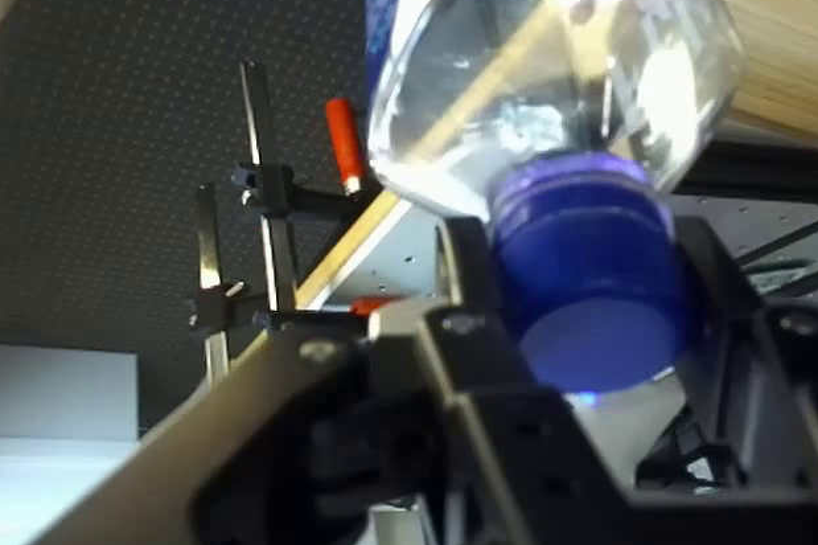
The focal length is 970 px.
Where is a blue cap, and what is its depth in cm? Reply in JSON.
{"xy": [591, 275], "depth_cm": 15.1}
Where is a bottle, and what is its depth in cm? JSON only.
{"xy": [550, 35], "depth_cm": 18.1}
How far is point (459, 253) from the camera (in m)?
0.152
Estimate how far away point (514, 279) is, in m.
0.158
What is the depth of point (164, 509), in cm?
9.2
